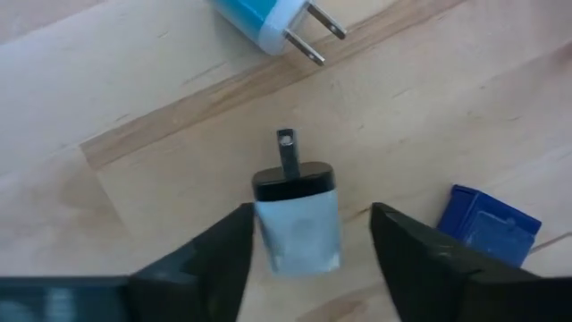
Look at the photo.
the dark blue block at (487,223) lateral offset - Right 7 centimeters
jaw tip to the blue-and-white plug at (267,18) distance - 7 centimeters
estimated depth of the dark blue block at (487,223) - 12 centimeters
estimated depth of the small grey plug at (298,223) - 10 centimeters
